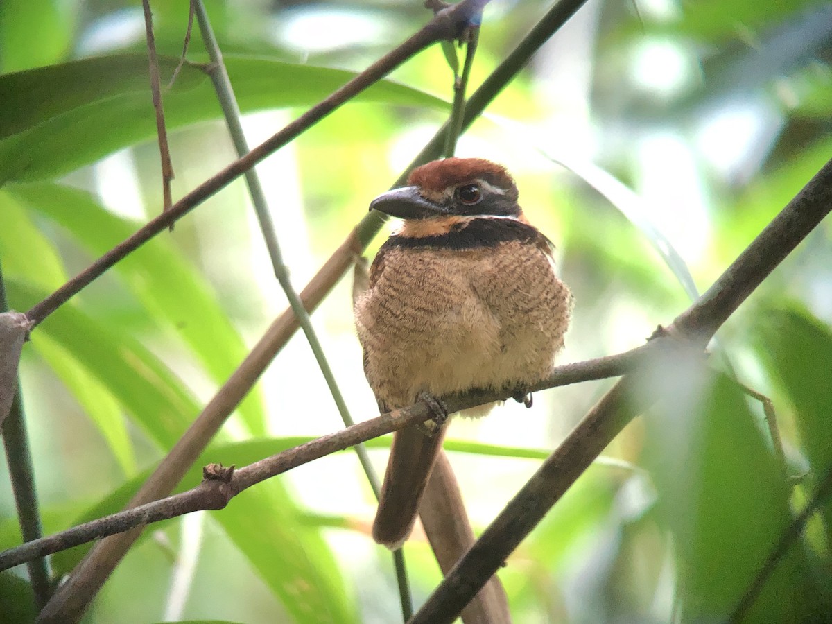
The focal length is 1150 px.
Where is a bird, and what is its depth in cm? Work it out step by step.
Pixel: (454, 313)
Opposite edges: (398, 546), (487, 161)
Apparent span = sqrt((487 - 398)**2 + (546 - 161)**2) = 395 px
Physical span ~ 13.3 cm
Distance = focal length * physical span / apparent span = 1150 * 13.3 / 395 = 38.7 cm
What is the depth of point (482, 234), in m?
0.407
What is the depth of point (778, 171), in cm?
41.7
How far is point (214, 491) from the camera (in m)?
0.272
